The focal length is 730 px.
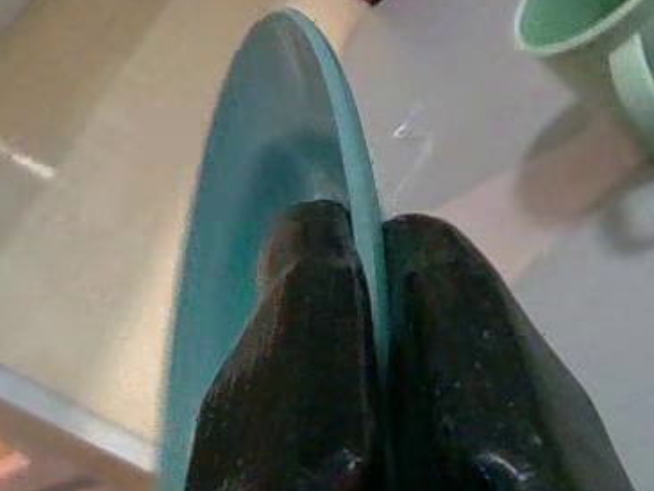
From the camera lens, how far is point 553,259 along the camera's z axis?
0.318 metres

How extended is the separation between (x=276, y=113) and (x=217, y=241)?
58 mm

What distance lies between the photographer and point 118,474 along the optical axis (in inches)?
19.56

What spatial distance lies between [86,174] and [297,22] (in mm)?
426

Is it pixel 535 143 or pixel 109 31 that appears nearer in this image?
pixel 535 143

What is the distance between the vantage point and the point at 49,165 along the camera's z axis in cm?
52.2

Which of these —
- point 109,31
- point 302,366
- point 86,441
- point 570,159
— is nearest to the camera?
point 302,366

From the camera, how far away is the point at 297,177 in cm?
20.0

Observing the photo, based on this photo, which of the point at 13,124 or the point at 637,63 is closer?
the point at 637,63

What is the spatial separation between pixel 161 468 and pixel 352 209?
189mm

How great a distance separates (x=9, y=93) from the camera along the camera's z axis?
0.522 metres

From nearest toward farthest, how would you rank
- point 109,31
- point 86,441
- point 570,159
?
point 570,159, point 86,441, point 109,31

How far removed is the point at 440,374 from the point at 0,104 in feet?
1.718

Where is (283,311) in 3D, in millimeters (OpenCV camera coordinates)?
(-4, 6, 71)

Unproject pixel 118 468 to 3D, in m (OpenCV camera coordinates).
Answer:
(-0.137, 0.145, 0.487)

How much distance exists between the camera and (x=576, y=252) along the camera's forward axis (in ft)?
1.007

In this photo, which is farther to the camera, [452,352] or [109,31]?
[109,31]

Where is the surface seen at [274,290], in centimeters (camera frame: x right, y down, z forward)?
(-0.6, 0.5, 7.6)

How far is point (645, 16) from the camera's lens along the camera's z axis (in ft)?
0.802

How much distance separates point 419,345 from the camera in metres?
0.070

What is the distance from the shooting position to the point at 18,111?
1.712 feet

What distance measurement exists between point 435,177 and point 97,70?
0.990 feet

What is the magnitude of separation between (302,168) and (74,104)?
41.3 centimetres
